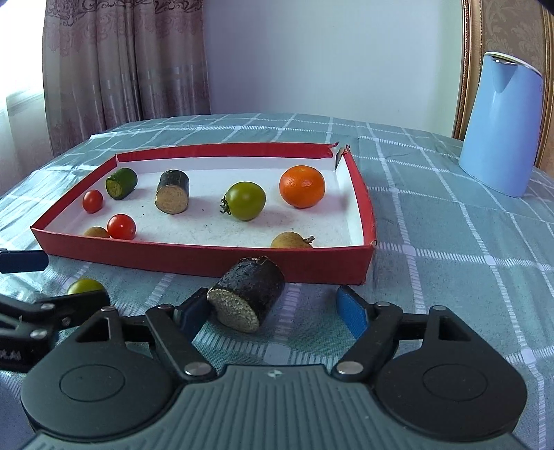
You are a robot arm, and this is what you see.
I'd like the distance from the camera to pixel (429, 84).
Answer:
752 millimeters.
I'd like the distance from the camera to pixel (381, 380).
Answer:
50 millimeters.
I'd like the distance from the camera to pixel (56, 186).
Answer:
331 millimeters.
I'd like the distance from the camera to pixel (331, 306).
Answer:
156 millimeters.
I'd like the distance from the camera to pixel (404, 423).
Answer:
36 millimeters.
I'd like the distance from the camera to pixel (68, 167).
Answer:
401 millimeters.
